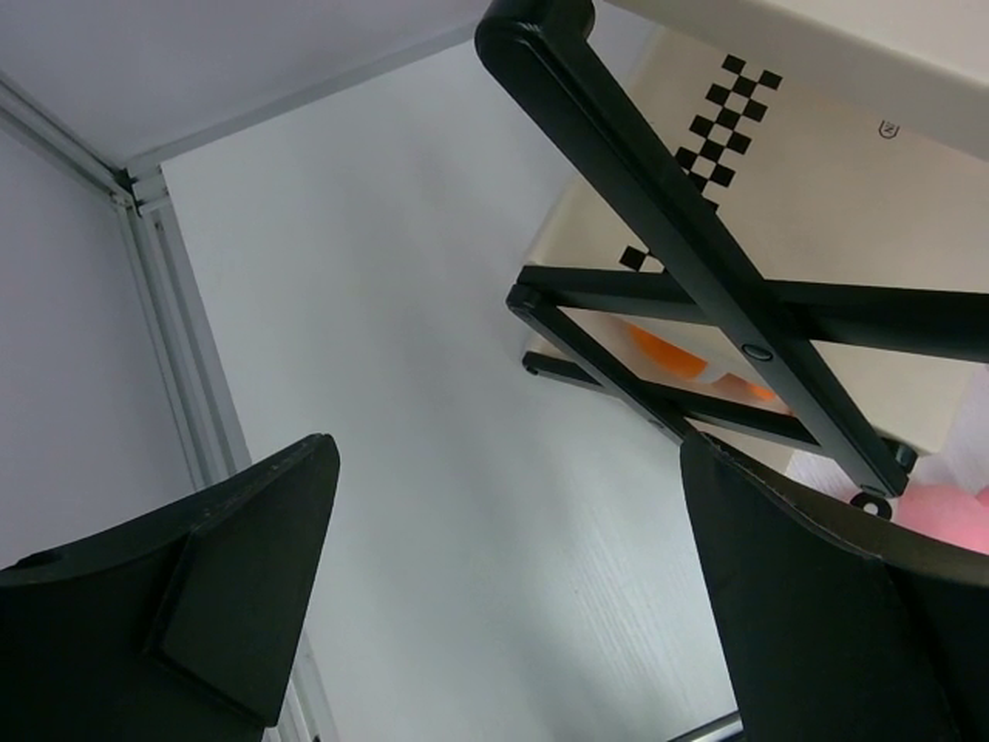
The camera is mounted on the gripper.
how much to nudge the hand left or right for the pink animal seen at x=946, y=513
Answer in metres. 0.325 m right to line up with the pink animal seen at x=946, y=513.
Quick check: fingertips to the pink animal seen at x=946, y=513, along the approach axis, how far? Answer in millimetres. Estimated 125 mm.
